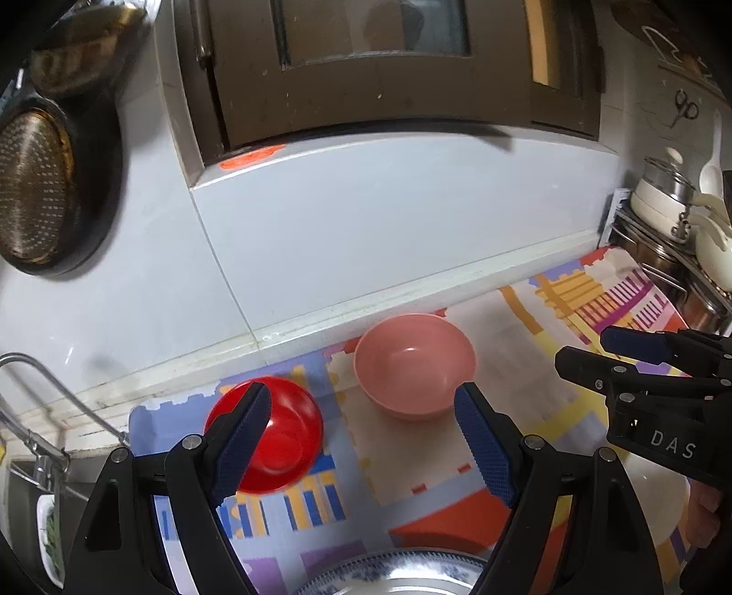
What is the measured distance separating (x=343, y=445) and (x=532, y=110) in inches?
20.93

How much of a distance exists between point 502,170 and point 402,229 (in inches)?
6.06

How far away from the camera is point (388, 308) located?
0.345 m

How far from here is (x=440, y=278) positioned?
359mm

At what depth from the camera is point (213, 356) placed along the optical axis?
1.012 ft

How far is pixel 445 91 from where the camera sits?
0.648ft

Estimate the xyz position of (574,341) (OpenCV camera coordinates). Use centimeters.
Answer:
(29.8, 4.2, 31.2)

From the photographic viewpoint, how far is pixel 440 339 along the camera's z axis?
305 millimetres

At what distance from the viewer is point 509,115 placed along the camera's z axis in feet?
0.672

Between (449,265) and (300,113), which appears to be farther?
(449,265)

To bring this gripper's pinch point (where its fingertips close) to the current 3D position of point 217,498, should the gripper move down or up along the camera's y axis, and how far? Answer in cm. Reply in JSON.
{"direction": "down", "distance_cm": 1.7}

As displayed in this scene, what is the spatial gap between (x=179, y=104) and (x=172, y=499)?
0.285 metres

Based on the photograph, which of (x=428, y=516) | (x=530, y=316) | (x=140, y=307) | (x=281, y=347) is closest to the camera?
(x=428, y=516)

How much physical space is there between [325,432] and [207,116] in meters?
0.350

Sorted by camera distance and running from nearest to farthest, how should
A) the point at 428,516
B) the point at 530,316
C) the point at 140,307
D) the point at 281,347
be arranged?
the point at 428,516 < the point at 140,307 < the point at 281,347 < the point at 530,316

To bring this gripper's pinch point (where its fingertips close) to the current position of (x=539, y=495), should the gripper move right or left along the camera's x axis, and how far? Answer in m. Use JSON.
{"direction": "right", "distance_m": 0.043}

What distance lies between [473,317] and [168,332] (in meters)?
0.385

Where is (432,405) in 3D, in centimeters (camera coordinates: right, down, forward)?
(7.3, 9.9, 27.6)

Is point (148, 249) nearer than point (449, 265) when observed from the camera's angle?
Yes

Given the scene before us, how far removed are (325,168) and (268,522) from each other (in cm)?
33.5

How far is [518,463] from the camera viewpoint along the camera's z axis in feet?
0.205

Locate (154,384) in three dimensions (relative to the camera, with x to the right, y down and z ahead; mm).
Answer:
(-275, 96, 288)

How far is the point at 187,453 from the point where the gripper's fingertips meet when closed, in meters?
0.085

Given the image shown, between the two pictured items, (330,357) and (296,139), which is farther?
(330,357)

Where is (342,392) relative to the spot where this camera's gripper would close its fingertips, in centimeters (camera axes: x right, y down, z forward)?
(-2.2, 5.7, 17.4)

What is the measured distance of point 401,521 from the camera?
198mm

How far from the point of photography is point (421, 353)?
12.37 inches
